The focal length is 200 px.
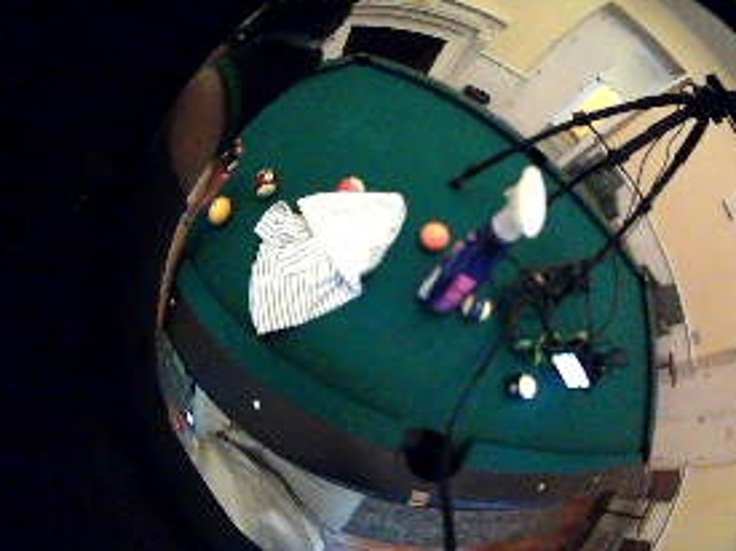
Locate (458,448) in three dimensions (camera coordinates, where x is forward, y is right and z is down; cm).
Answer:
(26.4, 13.7, 31.7)

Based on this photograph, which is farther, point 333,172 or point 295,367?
point 333,172

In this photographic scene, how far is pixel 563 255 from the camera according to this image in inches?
17.74

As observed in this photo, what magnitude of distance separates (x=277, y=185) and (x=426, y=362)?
511mm

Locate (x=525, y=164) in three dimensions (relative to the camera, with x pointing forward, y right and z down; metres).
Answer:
(0.632, 0.634, -0.516)

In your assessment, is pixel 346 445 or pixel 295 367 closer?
pixel 295 367

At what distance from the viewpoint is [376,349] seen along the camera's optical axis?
348 mm

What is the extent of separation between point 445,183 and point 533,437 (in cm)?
69.5

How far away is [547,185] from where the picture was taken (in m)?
0.598

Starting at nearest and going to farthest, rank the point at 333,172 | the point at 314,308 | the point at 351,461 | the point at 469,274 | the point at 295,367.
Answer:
the point at 469,274, the point at 295,367, the point at 314,308, the point at 333,172, the point at 351,461

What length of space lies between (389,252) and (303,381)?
10.95 inches

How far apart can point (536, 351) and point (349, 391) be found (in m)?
0.393

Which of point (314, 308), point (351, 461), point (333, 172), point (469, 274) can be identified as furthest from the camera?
point (351, 461)

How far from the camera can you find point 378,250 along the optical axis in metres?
0.370

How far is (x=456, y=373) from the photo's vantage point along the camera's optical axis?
12.91 inches

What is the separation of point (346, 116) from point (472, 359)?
0.827 meters

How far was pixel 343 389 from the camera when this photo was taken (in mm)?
322

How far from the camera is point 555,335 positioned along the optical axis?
13.40 inches

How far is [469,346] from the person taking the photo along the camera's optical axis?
0.347m

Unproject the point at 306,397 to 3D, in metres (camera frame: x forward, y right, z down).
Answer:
(0.275, -0.102, 0.172)

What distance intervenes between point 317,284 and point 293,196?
22.7cm

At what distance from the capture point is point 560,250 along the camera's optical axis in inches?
18.05

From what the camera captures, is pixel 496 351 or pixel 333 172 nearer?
pixel 496 351
